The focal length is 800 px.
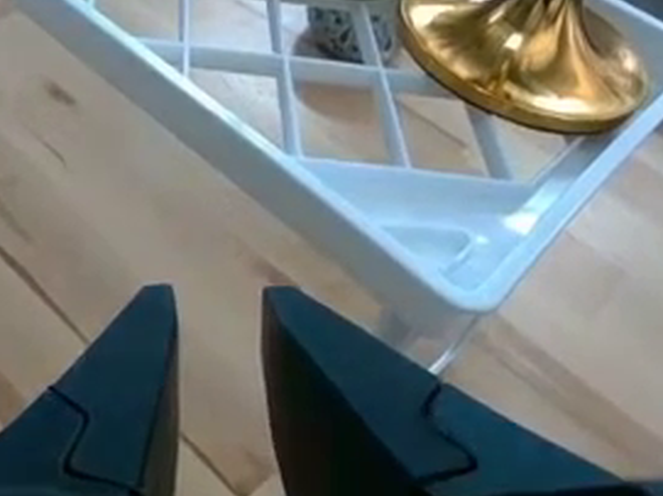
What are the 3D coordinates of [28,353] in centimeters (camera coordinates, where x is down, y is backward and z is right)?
(3.9, -28.4, -11.2)

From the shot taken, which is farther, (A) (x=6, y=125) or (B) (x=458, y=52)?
(A) (x=6, y=125)

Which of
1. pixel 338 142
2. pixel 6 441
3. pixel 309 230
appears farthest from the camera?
pixel 338 142

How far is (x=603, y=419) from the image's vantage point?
1.142 ft

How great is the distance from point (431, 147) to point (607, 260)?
0.319 feet

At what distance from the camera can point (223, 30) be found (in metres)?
0.443

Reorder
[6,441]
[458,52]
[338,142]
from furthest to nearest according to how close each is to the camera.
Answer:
[338,142] > [458,52] > [6,441]

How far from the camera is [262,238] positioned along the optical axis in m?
0.354

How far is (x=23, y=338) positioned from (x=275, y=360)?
0.215 meters

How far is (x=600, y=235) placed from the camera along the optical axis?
0.422 m

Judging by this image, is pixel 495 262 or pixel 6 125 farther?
pixel 6 125

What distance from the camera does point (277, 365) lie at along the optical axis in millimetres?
102

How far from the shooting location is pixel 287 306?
101 millimetres

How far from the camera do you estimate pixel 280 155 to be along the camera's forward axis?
6.50 inches

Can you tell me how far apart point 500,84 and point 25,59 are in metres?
0.268

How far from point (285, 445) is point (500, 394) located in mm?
253

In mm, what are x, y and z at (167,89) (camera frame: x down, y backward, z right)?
(-36, -175, -37)

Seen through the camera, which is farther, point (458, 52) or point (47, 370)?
point (47, 370)

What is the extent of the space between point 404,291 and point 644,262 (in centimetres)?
29.0

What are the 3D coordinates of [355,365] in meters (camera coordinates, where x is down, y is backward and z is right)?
(0.012, -0.085, 0.002)

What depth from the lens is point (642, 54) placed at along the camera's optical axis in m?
0.232

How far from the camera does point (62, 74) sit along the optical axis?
15.13 inches

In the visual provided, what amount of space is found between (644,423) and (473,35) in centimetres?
20.5
